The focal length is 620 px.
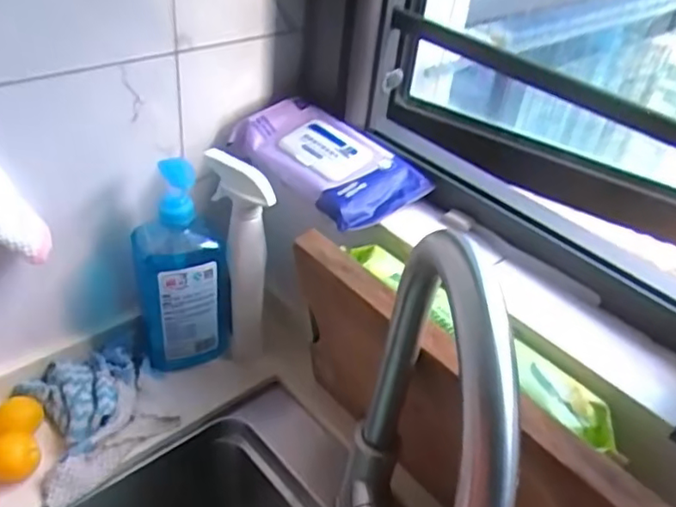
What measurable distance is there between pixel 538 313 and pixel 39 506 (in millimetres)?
514

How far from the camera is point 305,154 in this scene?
2.191 ft

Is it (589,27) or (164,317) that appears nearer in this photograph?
(164,317)

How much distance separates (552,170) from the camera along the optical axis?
871 millimetres

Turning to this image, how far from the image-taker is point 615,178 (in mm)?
674

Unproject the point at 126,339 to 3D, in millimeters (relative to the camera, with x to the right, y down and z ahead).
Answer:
(-256, 105, 749)

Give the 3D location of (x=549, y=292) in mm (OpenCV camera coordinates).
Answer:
(196, 36, 573)

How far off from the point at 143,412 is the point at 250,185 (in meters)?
0.28

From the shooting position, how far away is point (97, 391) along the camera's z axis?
2.221 ft

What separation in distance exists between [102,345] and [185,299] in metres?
0.15

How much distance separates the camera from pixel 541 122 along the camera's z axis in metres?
1.18

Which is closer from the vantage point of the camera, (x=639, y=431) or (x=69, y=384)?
(x=639, y=431)

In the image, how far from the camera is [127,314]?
29.38 inches

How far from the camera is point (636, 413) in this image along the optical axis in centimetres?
49.7

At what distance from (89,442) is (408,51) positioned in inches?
21.40

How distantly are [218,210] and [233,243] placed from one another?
0.04 metres

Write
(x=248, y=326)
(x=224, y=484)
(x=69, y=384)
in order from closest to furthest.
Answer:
(x=69, y=384) → (x=248, y=326) → (x=224, y=484)

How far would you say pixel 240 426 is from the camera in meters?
0.72

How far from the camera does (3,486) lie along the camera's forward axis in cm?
60.8

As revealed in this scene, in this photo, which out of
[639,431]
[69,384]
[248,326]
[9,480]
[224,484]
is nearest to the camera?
[639,431]

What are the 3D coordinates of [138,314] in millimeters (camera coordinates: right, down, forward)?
(-242, 74, 748)

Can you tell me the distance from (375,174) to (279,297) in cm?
22.6
